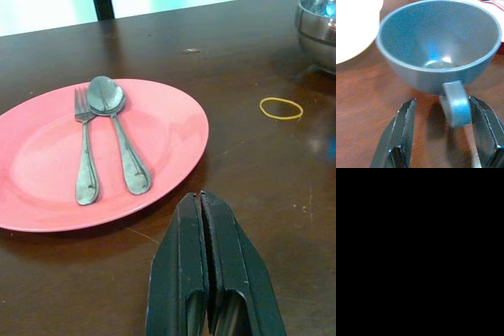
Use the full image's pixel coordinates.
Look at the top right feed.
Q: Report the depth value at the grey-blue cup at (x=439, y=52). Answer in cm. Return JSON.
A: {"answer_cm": 17.0}
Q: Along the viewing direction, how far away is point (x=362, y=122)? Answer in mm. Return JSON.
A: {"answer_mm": 146}
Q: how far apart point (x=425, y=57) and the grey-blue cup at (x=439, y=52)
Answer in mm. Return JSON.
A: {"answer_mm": 18}
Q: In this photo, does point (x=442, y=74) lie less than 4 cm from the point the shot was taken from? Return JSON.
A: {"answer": false}
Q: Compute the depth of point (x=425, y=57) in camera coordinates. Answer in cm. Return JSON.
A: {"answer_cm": 17.0}
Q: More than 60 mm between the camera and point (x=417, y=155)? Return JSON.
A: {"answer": true}
